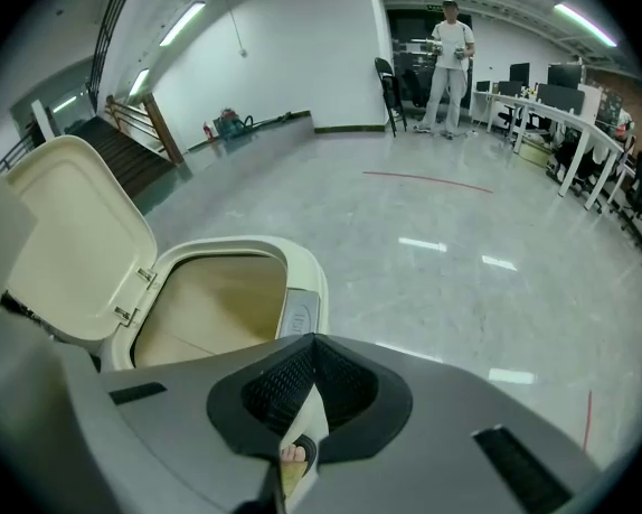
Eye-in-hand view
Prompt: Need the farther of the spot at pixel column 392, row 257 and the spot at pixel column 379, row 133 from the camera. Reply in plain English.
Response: From the camera's viewpoint, the farther of the spot at pixel column 392, row 257 and the spot at pixel column 379, row 133 is the spot at pixel column 379, row 133.

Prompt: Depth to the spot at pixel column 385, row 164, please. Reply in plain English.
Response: Seen from the camera, the spot at pixel column 385, row 164 lies at a depth of 116.3 cm.

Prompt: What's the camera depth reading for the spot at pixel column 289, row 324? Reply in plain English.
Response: The spot at pixel column 289, row 324 lies at roughly 10.1 cm from the camera.

